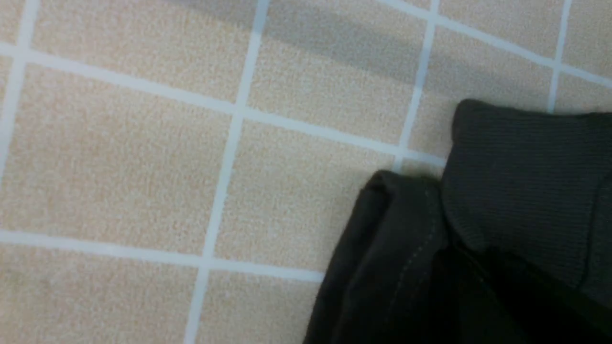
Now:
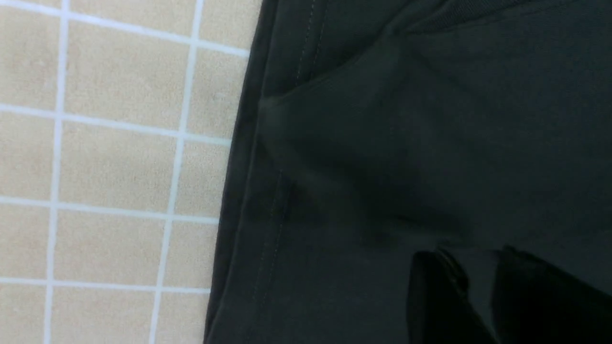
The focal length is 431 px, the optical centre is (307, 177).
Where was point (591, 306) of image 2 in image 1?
on the gripper
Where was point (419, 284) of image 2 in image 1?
on the gripper
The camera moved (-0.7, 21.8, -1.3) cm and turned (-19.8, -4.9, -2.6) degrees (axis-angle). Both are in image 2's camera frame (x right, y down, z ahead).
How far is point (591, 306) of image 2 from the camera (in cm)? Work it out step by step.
Same point in image 1: it moves with the camera, so can't triangulate
Depth ≈ 9.2 cm
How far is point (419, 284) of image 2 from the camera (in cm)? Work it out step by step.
Same point in image 1: it moves with the camera, so can't triangulate
Depth ≈ 10.4 cm
